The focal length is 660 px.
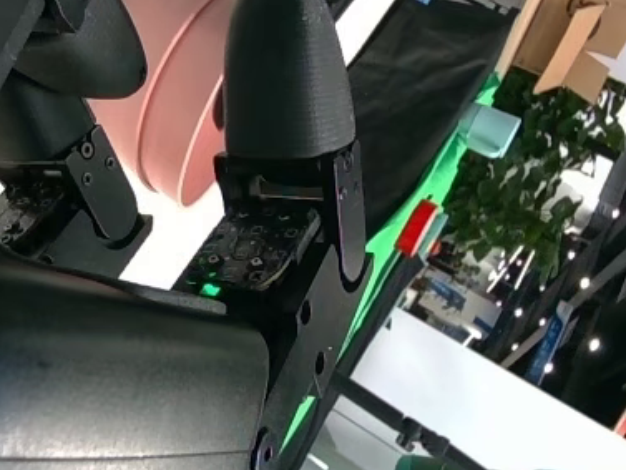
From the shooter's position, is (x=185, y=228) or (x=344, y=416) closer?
(x=185, y=228)

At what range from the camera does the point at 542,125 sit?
3.817 m

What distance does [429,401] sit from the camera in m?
2.171

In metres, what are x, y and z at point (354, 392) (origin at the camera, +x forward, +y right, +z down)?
(0.947, 0.058, 0.220)

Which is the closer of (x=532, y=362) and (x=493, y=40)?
(x=493, y=40)

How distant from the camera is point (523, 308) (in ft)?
17.225

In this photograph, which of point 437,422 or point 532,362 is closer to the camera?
point 437,422

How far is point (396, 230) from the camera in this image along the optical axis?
1035 mm

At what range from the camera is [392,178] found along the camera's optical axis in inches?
40.23

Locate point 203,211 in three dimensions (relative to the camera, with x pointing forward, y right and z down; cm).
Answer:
(55.8, -9.4, -2.0)

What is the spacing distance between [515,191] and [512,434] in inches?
78.82

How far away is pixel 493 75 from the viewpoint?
3.992 ft

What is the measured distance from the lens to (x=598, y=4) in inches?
78.73

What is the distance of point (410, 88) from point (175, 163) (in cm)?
83.5

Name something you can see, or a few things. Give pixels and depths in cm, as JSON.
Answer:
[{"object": "cardboard box", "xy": [598, 24], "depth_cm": 212.2}]

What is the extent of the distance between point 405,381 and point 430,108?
1.326 meters

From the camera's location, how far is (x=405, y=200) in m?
1.014

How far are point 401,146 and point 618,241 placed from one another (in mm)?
4609
